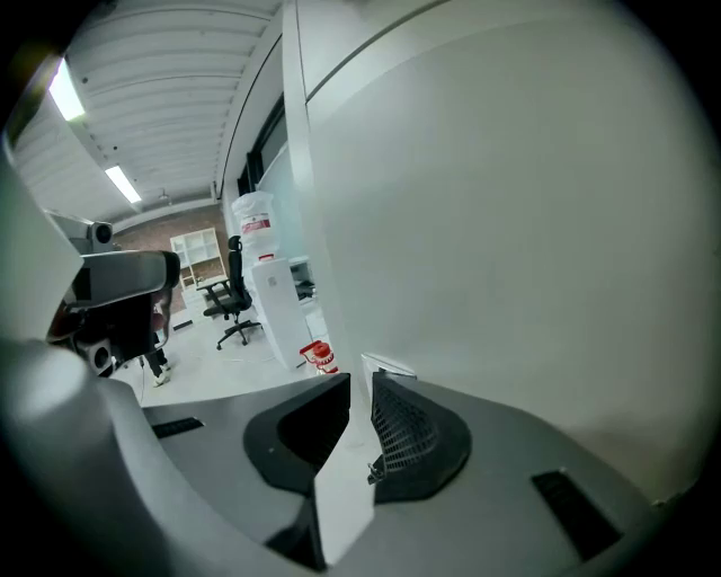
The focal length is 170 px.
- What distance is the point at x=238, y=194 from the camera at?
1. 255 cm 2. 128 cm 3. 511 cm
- 1
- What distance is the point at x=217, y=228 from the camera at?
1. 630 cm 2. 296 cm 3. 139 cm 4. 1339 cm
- 2
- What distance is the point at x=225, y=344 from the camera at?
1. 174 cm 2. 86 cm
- 1
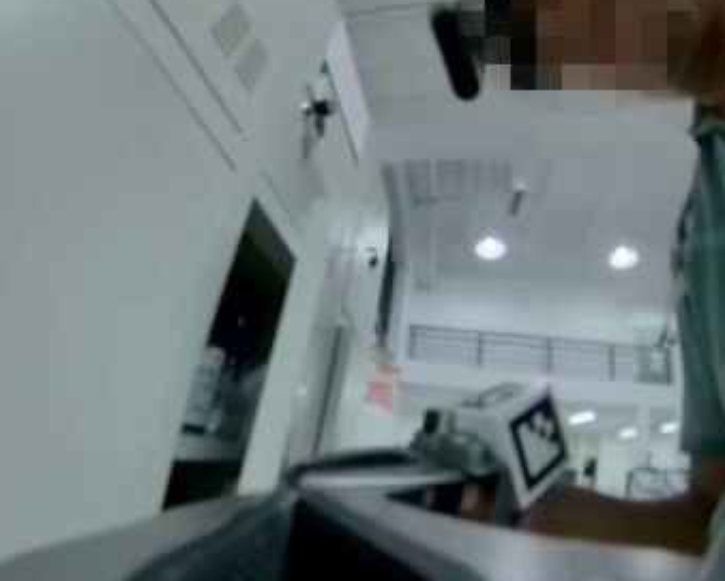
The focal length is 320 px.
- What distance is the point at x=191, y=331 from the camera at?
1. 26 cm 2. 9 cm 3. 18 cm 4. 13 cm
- 3
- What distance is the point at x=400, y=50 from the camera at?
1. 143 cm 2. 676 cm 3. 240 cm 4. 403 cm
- 1
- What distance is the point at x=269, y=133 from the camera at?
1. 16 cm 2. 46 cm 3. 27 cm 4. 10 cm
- 3
